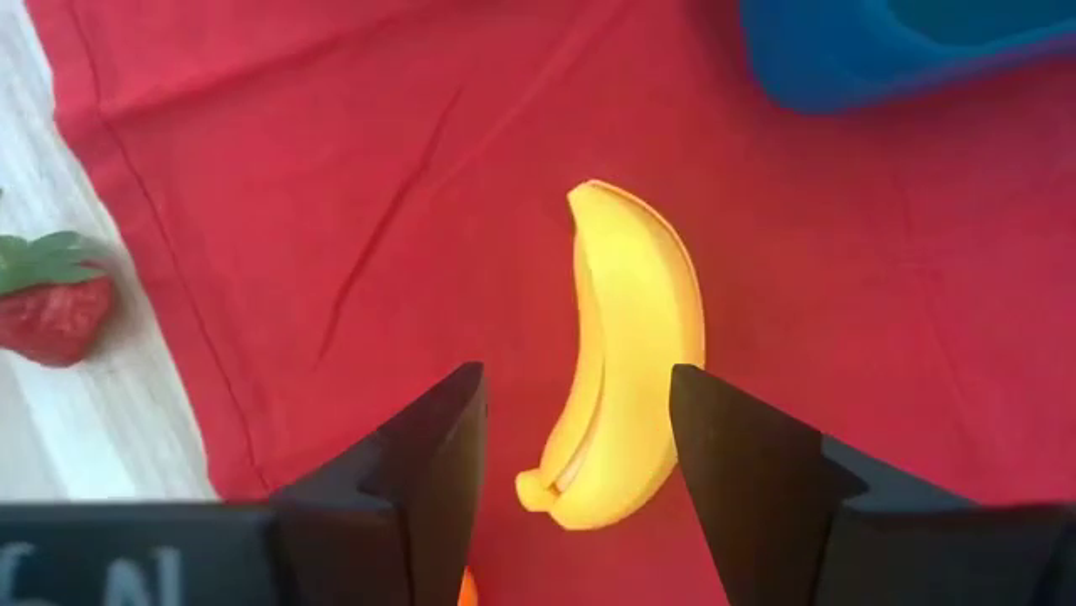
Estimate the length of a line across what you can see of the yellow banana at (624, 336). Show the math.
Real size ~ 8.7 cm
Opposite edges: (590, 528), (648, 205)
Apparent size = sqrt((648 - 590)**2 + (528 - 205)**2) = 328 px
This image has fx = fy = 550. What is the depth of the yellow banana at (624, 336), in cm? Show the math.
Depth = focal length * real size / apparent size = 550 * 8.7 / 328 = 14.6 cm
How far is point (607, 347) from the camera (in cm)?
13.8
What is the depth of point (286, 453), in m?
0.169
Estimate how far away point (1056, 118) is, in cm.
15.8
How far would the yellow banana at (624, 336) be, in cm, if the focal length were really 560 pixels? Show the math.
Depth = focal length * real size / apparent size = 560 * 8.7 / 328 = 14.9 cm
